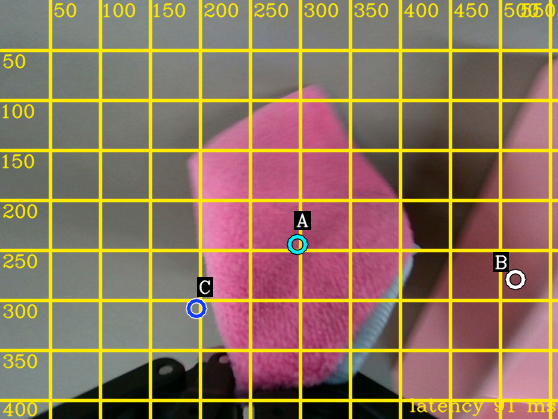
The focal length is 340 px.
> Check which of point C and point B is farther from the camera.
Point C.
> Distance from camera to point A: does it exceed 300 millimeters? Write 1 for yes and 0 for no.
0
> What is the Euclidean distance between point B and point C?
About 245 millimeters.
